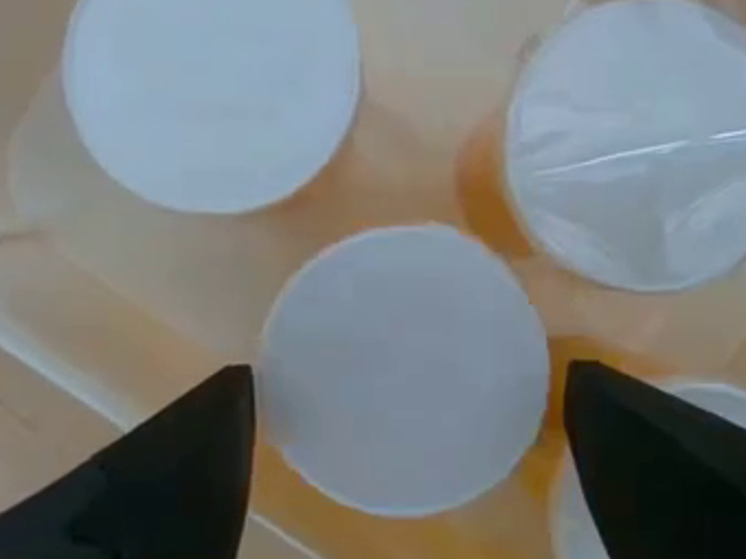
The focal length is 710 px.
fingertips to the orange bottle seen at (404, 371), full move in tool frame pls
left by 0.2 centimeters, then up by 0.6 centimeters, then back by 0.4 centimeters
